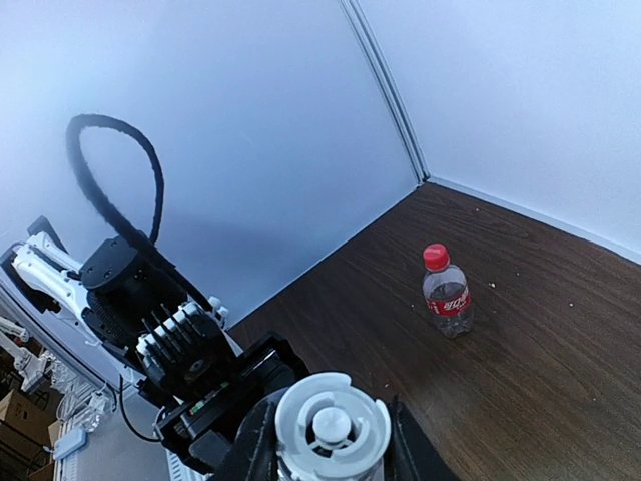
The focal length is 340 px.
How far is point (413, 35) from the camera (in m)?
0.59
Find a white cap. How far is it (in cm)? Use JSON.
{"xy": [333, 430], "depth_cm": 7.3}
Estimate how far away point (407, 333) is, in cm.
52.2
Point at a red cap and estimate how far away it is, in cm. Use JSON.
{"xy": [435, 255], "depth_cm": 40.0}
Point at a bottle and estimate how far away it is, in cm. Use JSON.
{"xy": [446, 291], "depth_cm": 41.7}
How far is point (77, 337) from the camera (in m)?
0.63
